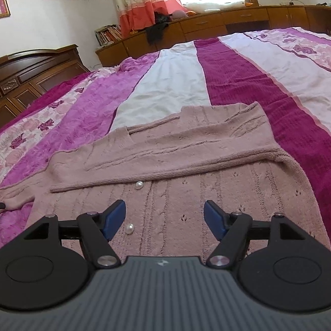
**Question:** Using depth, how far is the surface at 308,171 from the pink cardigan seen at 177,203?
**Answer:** roughly 16.9 centimeters

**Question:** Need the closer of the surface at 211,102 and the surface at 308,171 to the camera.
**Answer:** the surface at 308,171

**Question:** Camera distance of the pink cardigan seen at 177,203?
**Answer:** roughly 23.0 centimeters

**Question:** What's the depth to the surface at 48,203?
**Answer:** roughly 30.8 centimeters

